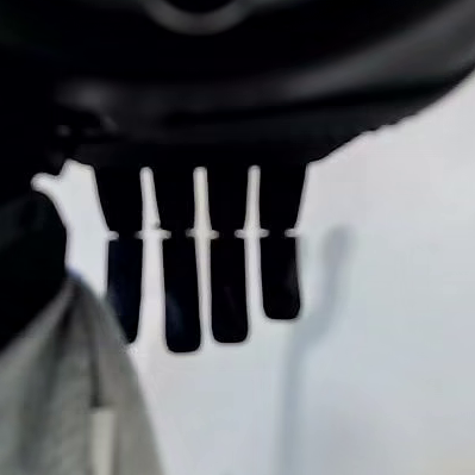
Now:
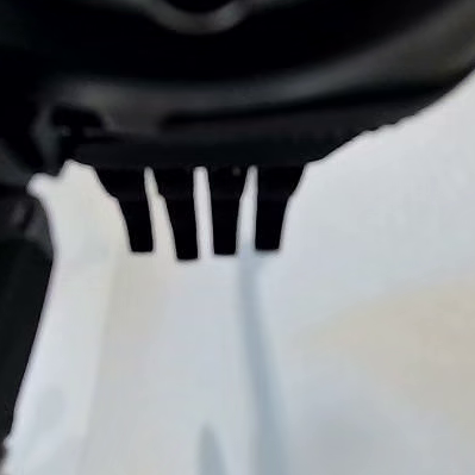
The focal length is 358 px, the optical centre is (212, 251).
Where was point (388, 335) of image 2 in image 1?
[393, 434]
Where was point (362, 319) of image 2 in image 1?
[375, 412]
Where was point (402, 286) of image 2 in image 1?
[415, 395]
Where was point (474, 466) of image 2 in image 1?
out of view
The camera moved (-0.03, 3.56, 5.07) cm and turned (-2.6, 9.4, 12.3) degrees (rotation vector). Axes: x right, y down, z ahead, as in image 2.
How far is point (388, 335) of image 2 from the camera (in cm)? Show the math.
Same point in image 1: (393, 434)
Lens distortion: small
Corrected for the turn = (393, 434) rotated by (2.6, -9.4, -12.3) degrees = (351, 369)
Parallax in x = 351 - 388 = -37 px
Pixels from centre = 351 - 212 = 139 px
Depth = (focal length * move right - pixels from centre * move ahead) / parallax = (358 * (-0.03) - 139 * 5.07) / (-37) = (-10.74 - 704.73) / (-37) = -715.47 / (-37) = 19.3 cm
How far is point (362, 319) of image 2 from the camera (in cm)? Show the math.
Same point in image 1: (375, 412)
Lens distortion: small
Corrected for the turn = (375, 412) rotated by (2.6, -9.4, -12.3) degrees = (333, 354)
Parallax in y = 354 - 319 = 35 px
Pixels from centre = 354 - 251 = 103 px
Depth = (focal length * move down - pixels from centre * move ahead) / parallax = (358 * 3.56 - 103 * 5.07) / 35 = (1274.48 - 522.21) / 35 = 752.27 / 35 = 21.5 cm
